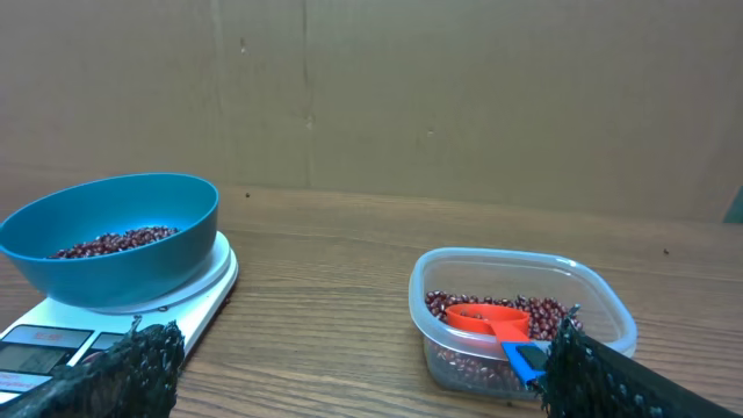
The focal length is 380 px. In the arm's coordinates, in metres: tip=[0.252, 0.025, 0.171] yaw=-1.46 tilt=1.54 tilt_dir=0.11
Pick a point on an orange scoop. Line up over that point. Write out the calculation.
Orange scoop: pixel (504, 323)
Going straight down, the gripper lands: below the picture
Gap right in the picture ≈ 0.100 m
Gap up in the picture ≈ 0.135 m
Picture right, in the arm's axes = (cos(yaw), sin(yaw)) = (cos(-1.46), sin(-1.46)) = (0.111, -0.994)
Picture up, in the arm's axes = (-sin(yaw), cos(yaw)) = (0.994, 0.111)
Move = gap right × picture right + gap up × picture up = 0.100 × (0.111, -0.994) + 0.135 × (0.994, 0.111) = (0.145, -0.084) m
New position = tip + move = (0.252, 0.025) + (0.145, -0.084) = (0.397, -0.059) m
Length of the move = √(0.145² + (-0.084)²) = 0.168 m
Lined up already (within 0.02 m)? 0.168 ≥ 0.02, so no
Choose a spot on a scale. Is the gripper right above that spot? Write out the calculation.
Scale: pixel (60, 332)
Going straight down, the gripper lands: below the picture
Gap right in the picture ≈ -0.250 m
Gap up in the picture ≈ 0.159 m
Picture right, in the arm's axes = (cos(yaw), sin(yaw)) = (cos(-1.46), sin(-1.46)) = (0.111, -0.994)
Picture up, in the arm's axes = (-sin(yaw), cos(yaw)) = (0.994, 0.111)
Move = gap right × picture right + gap up × picture up = -0.250 × (0.111, -0.994) + 0.159 × (0.994, 0.111) = (0.130, 0.266) m
New position = tip + move = (0.252, 0.025) + (0.130, 0.266) = (0.382, 0.291) m
Length of the move = √(0.130² + 0.266²) = 0.296 m
Lined up (within 0.02 m)? 0.296 ≥ 0.02, so no
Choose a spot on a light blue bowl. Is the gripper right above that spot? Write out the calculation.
Light blue bowl: pixel (128, 202)
Going straight down, the gripper lands: below the picture
Gap right in the picture ≈ -0.258 m
Gap up in the picture ≈ 0.291 m
Picture right, in the arm's axes = (cos(yaw), sin(yaw)) = (cos(-1.46), sin(-1.46)) = (0.111, -0.994)
Picture up, in the arm's axes = (-sin(yaw), cos(yaw)) = (0.994, 0.111)
Move = gap right × picture right + gap up × picture up = -0.258 × (0.111, -0.994) + 0.291 × (0.994, 0.111) = (0.261, 0.289) m
New position = tip + move = (0.252, 0.025) + (0.261, 0.289) = (0.513, 0.314) m
Length of the move = √(0.261² + 0.289²) = 0.389 m
Lined up (within 0.02 m)? 0.389 ≥ 0.02, so no
